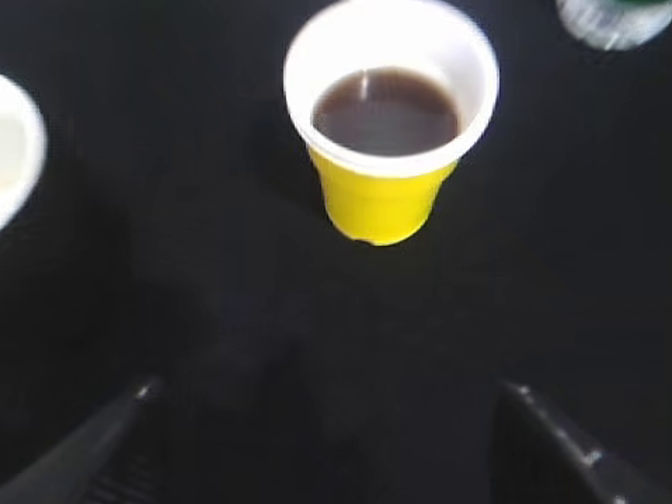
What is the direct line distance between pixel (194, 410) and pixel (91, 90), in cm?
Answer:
Approximately 17.1 centimetres.
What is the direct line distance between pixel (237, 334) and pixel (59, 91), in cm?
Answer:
Approximately 15.9 centimetres.
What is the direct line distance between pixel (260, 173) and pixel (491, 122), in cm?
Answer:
Approximately 11.2 centimetres.
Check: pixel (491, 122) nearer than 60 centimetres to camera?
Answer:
yes
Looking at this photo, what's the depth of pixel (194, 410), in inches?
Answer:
10.8 inches, roughly.
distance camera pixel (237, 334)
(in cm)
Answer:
Maybe 28.6 centimetres.
